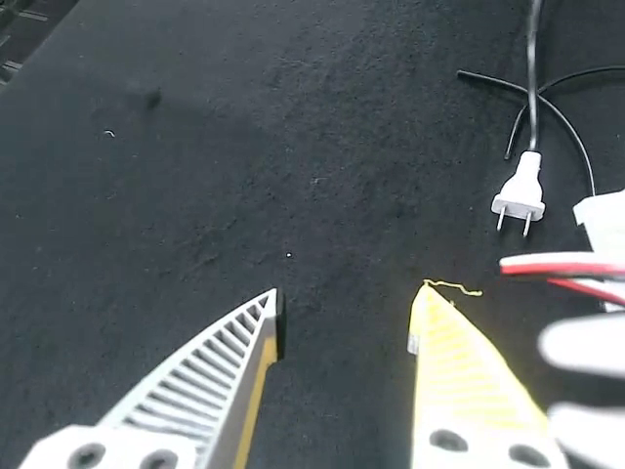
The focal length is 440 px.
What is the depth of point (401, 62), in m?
0.30
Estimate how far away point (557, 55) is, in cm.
27.4
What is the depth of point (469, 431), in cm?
7.5
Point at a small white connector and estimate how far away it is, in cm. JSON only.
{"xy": [520, 199], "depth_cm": 22.8}
